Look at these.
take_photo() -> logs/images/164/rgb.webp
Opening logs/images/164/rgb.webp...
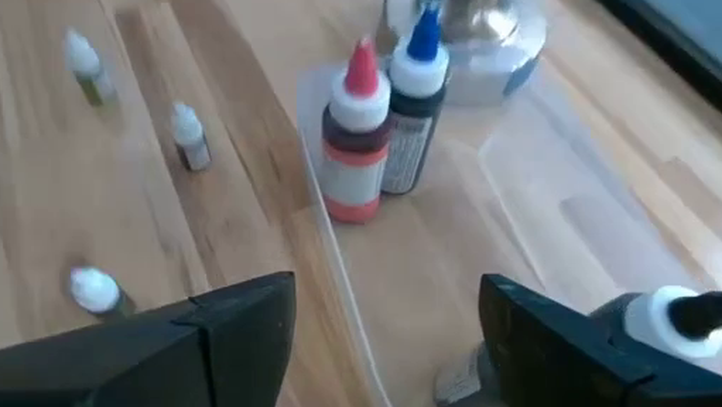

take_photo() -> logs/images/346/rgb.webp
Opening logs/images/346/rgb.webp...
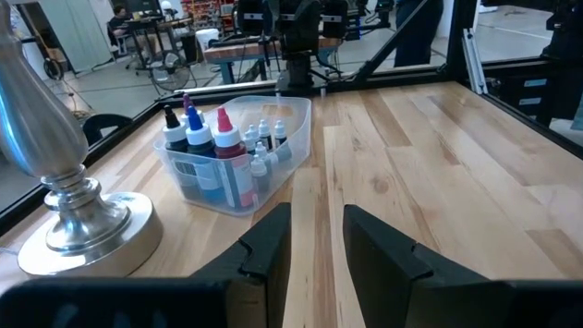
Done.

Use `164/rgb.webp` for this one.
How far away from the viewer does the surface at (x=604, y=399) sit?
0.063 m
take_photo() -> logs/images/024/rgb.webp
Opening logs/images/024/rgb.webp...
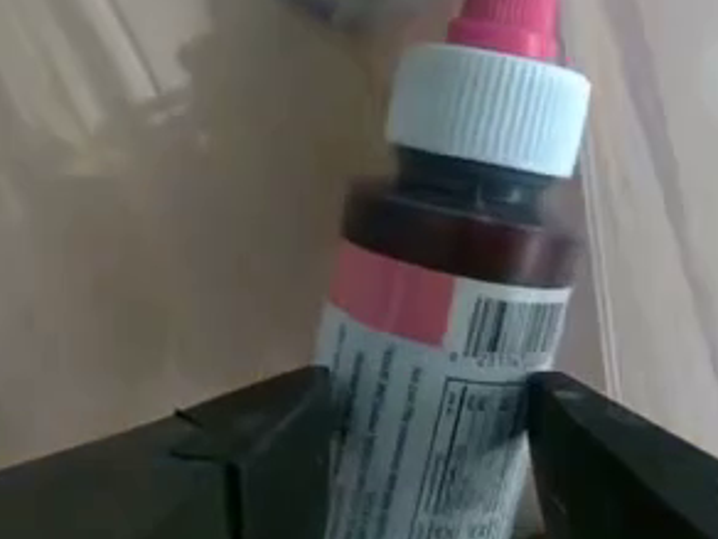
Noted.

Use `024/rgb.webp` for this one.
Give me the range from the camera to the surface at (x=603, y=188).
0.139 m
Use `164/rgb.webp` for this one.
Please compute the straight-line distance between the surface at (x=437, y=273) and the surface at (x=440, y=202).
0.050 m
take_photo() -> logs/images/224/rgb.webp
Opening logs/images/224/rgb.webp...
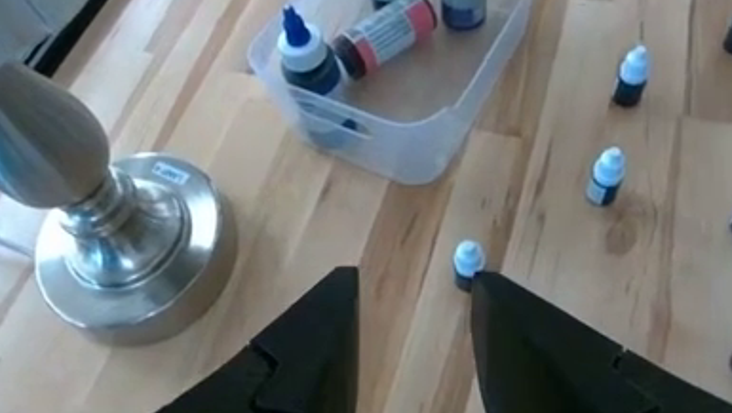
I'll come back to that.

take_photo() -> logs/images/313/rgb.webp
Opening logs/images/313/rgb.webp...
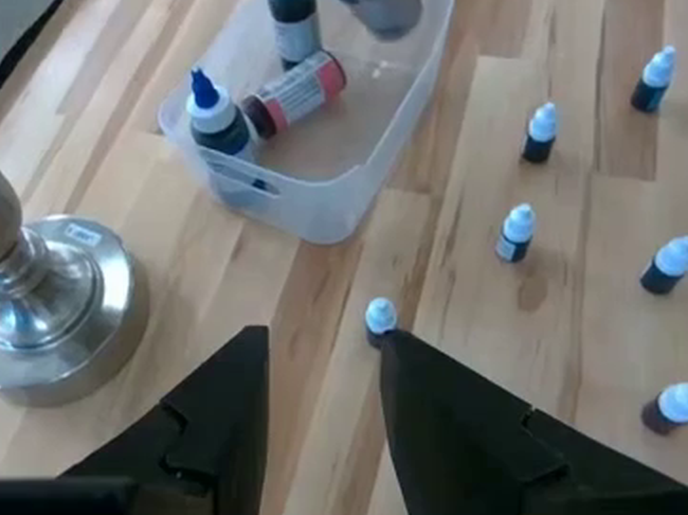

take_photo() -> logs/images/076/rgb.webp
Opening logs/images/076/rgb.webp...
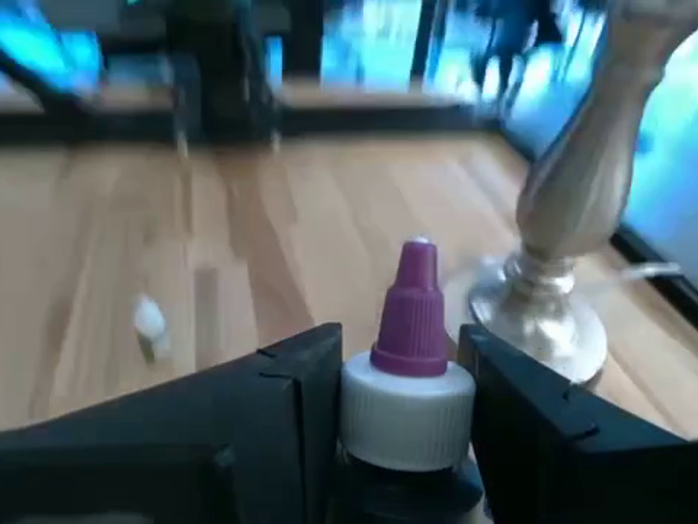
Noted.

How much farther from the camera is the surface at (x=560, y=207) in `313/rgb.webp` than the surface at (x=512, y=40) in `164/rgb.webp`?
0.103 m
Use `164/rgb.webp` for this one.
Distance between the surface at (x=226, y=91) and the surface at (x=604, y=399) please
0.313 m
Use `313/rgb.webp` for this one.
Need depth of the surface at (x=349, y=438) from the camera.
0.364 m
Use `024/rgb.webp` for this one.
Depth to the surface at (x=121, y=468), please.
0.066 m
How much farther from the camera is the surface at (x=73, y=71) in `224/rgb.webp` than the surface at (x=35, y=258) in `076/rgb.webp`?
0.156 m
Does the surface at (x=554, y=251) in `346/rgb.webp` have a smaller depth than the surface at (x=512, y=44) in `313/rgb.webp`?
Yes
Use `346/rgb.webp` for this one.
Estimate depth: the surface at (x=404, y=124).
0.488 m
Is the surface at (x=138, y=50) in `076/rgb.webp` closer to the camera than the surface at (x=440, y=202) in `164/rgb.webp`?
No
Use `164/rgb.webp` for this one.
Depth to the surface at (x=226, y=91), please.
0.328 m
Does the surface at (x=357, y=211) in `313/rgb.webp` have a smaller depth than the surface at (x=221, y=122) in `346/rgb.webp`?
No
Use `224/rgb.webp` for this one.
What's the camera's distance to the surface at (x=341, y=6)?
0.530 m
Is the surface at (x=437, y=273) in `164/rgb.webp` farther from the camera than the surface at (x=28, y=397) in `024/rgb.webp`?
Yes
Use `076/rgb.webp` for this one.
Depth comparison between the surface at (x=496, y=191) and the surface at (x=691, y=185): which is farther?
The surface at (x=691, y=185)
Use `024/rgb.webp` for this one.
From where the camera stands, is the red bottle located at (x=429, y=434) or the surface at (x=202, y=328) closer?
The red bottle located at (x=429, y=434)
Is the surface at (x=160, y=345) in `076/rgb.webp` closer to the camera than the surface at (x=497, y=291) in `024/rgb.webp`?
No
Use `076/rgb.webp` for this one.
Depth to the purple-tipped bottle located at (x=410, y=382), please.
0.082 m
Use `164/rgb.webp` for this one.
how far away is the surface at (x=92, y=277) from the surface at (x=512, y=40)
0.304 m
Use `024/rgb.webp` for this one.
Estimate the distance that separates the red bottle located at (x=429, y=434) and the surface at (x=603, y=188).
0.063 m
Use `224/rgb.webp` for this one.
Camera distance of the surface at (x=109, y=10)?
0.569 m
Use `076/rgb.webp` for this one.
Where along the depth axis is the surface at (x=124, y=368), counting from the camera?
0.311 m
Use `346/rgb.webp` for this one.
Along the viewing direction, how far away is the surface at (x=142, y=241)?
0.301 m
